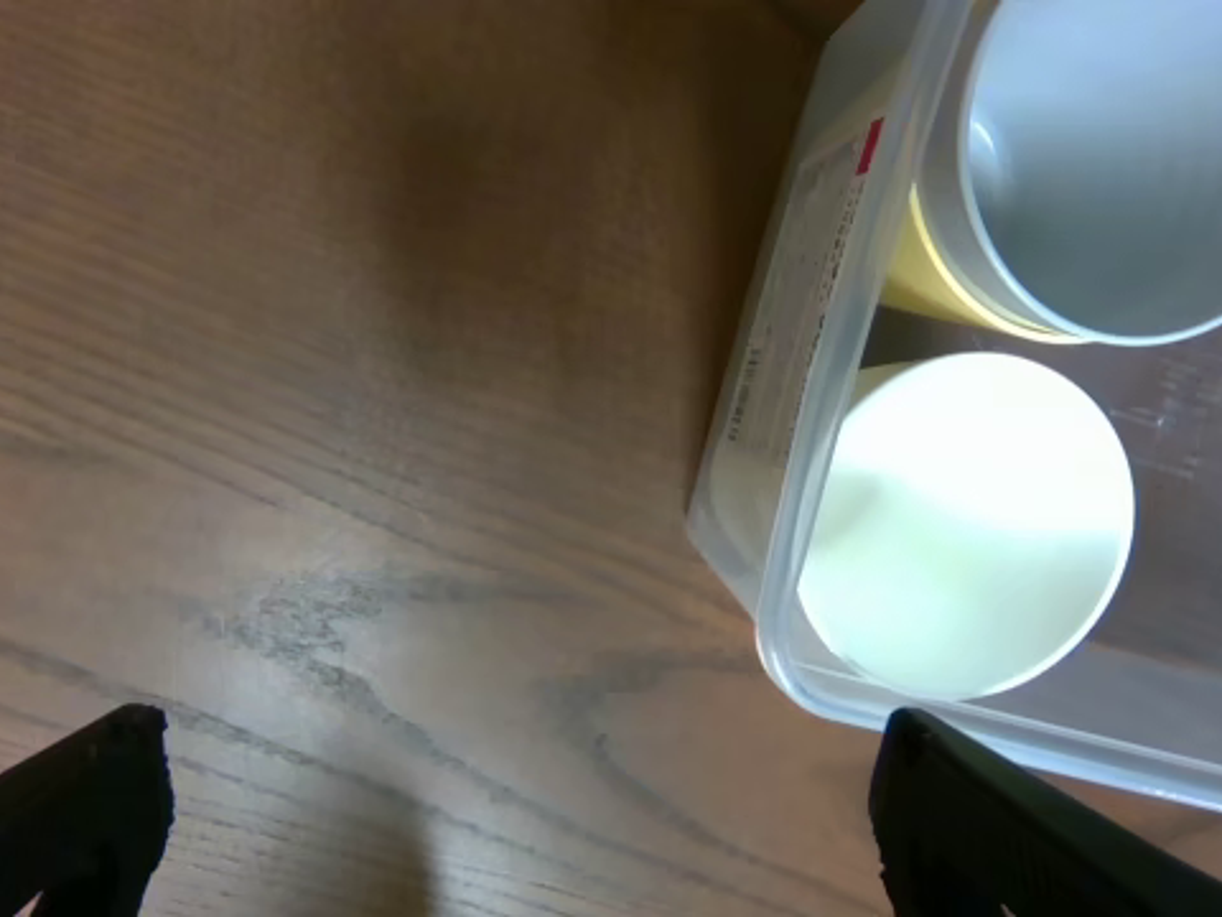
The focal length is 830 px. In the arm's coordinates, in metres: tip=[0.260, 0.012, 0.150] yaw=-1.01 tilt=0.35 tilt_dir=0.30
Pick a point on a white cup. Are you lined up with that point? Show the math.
White cup: at (971, 543)
Spot straight below the gripper: (457, 508)
Gap right in the image ~ 0.121 m
Gap up in the image ~ 0.003 m
Image right, in the arm's axes = (cos(yaw), sin(yaw)) = (cos(-1.01), sin(-1.01)) = (0.532, -0.847)
Image up, in the arm's axes = (-sin(yaw), cos(yaw)) = (0.847, 0.532)
Move = gap right * image right + gap up * image up = 0.121 * (0.532, -0.847) + 0.003 * (0.847, 0.532) = (0.067, -0.101) m
Goal = tip + move = (0.260, 0.012) + (0.067, -0.101) = (0.327, -0.089) m
Distance to move = sqrt(0.067**2 + (-0.101)**2) = 0.121 m
Lined up (within 0.02 m)? 0.121 >= 0.02, so no
